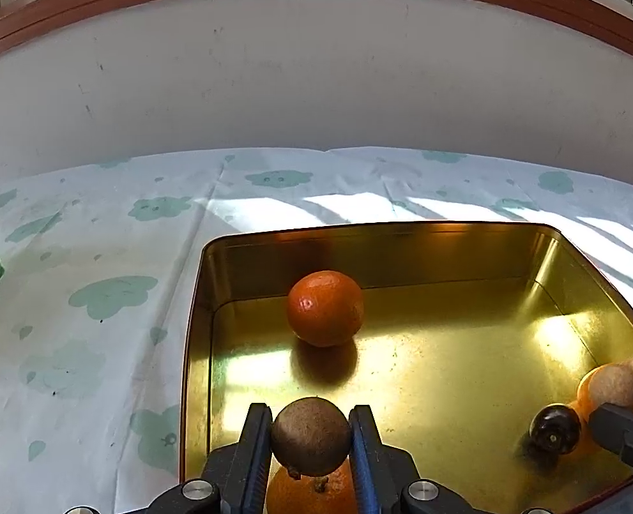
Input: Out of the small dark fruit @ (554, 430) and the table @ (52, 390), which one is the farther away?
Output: the table
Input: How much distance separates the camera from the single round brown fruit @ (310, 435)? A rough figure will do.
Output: approx. 100 mm
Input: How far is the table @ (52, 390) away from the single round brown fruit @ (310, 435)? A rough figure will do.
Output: approx. 174 mm
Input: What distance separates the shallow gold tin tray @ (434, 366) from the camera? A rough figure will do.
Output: approx. 203 mm
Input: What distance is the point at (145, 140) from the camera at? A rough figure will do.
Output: approx. 576 mm
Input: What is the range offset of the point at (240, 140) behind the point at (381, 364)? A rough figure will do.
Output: approx. 378 mm
